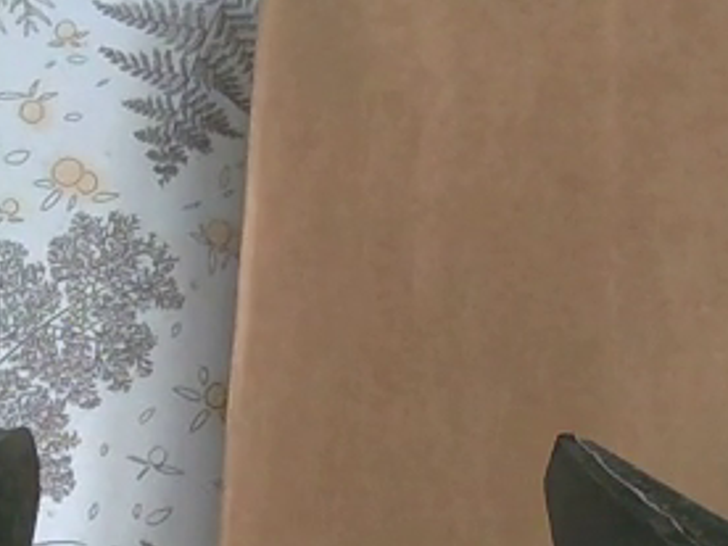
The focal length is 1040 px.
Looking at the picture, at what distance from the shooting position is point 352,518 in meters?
0.277

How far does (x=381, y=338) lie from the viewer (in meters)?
0.278

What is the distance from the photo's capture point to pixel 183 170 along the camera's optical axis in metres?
0.385

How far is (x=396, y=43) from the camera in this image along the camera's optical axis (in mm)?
291

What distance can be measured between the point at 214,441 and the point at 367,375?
0.114m

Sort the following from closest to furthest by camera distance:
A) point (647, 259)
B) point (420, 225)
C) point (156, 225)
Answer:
point (647, 259) → point (420, 225) → point (156, 225)

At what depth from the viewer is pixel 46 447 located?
34.0cm

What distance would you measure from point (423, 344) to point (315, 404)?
1.52 inches

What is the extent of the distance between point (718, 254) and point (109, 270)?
0.209 m

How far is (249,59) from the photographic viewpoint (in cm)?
40.9

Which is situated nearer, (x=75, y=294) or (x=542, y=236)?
(x=542, y=236)

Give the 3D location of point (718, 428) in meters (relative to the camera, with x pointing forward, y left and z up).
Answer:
(0.233, -0.079, -0.035)

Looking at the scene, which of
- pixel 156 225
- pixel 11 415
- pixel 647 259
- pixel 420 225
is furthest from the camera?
pixel 156 225

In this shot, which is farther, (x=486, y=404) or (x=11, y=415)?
(x=11, y=415)

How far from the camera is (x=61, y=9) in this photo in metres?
0.372

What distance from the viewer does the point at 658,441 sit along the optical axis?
0.781 feet

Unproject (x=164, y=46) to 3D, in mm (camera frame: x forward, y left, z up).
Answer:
(390, 75, 85)

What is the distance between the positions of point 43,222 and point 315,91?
0.113m

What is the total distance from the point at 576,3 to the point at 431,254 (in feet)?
0.237

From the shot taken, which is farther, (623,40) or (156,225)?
(156,225)

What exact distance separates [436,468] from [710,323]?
0.076 metres

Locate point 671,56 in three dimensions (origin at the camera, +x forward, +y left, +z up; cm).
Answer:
(25.6, -7.4, 5.2)

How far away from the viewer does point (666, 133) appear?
0.253m
